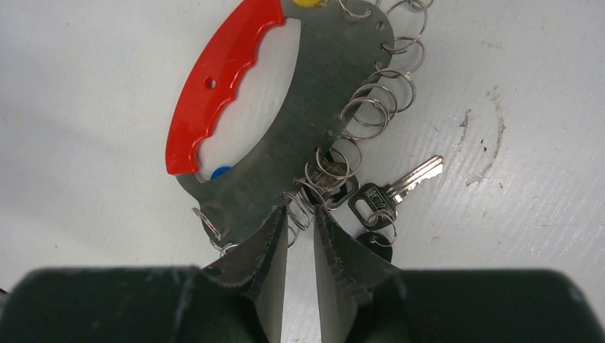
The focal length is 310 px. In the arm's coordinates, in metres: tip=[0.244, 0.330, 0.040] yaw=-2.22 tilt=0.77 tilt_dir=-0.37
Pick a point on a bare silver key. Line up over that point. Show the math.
Bare silver key: at (399, 187)
Spot straight below the gripper: (310, 201)
Offset right in the picture: about 0.047 m
Offset up in the picture: about 0.009 m
Picture right, in the arm's axes = (cos(yaw), sin(yaw)) = (cos(-2.22), sin(-2.22)) = (-0.605, -0.797)
Picture up, in the arm's axes = (-sin(yaw), cos(yaw)) = (0.797, -0.605)
Move = offset right * picture right + offset up * picture up = 0.047 * (-0.605, -0.797) + 0.009 * (0.797, -0.605) = (-0.021, -0.043) m
New position = tip + move = (0.244, 0.330) + (-0.021, -0.043) = (0.223, 0.287) m
Length of the move = sqrt((-0.021)^2 + (-0.043)^2) = 0.048 m
Already lined up (within 0.02 m)? 0.048 >= 0.02, so no
